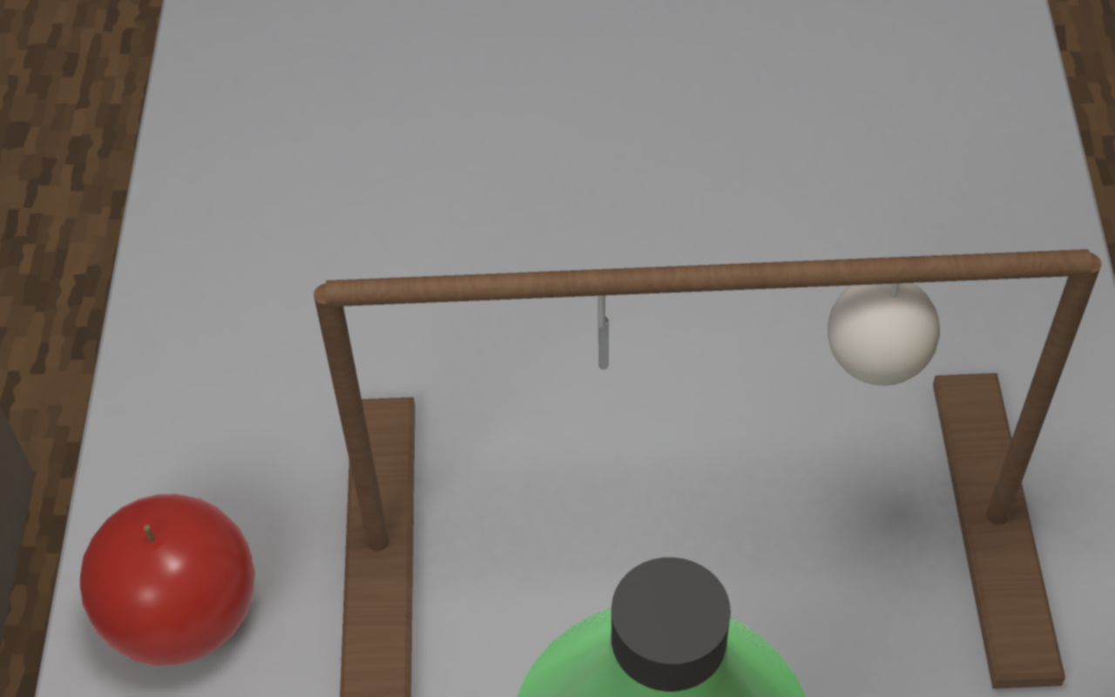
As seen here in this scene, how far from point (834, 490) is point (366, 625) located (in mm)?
226

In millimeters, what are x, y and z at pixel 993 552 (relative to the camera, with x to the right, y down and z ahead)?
(195, 91, 788)

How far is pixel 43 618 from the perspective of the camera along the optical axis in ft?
4.99

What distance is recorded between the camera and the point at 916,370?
670mm

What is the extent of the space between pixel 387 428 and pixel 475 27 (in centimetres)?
28.4

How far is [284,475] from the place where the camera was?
83.4 cm

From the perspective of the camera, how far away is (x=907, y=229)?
3.000 ft

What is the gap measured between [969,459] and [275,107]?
0.42 m

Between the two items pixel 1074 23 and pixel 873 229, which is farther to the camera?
pixel 1074 23

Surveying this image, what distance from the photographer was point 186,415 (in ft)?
2.81

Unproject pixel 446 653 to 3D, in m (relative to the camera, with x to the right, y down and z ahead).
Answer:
(-0.049, 0.135, 0.778)

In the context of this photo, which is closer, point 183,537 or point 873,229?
point 183,537

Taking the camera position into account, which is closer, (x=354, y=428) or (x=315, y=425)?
(x=354, y=428)

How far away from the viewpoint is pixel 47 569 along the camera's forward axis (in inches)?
61.03

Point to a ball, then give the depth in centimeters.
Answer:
(883, 332), 65.9 centimeters

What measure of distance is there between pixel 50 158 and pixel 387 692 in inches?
48.21

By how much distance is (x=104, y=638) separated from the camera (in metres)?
0.75

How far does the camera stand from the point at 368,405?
2.762 feet
